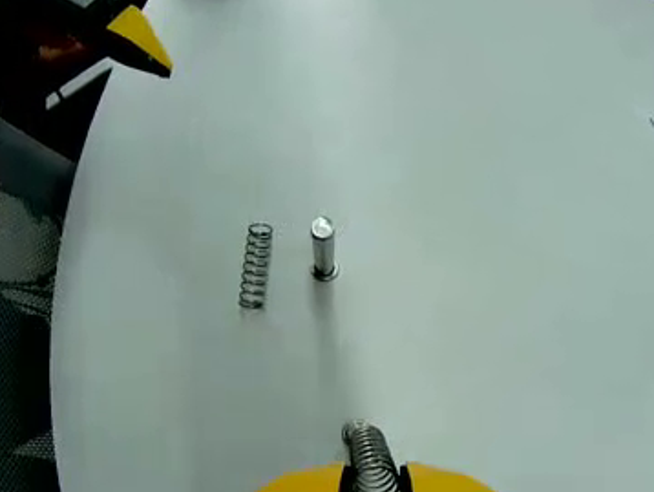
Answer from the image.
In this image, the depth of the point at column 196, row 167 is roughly 277mm.
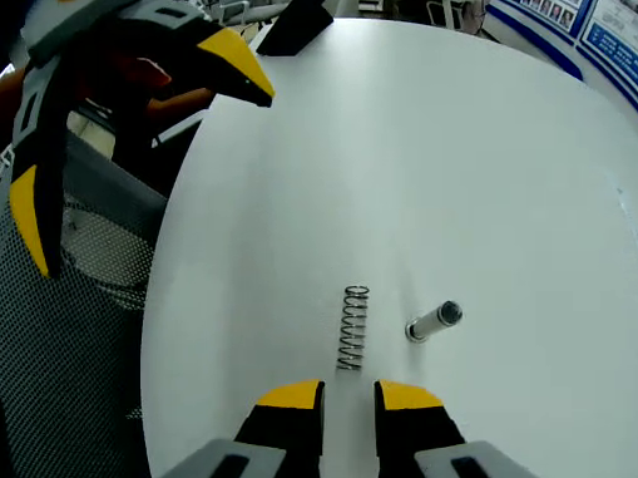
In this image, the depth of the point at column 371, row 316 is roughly 161mm.
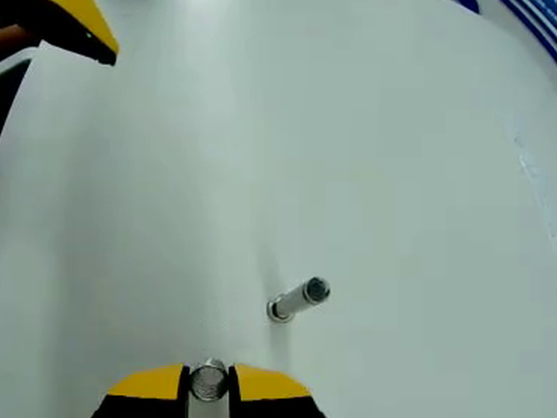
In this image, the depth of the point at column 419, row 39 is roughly 394mm.
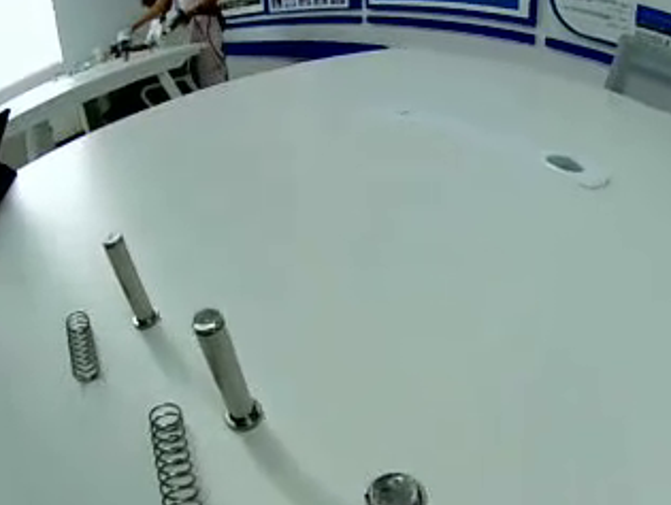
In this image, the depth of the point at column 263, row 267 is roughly 282mm.
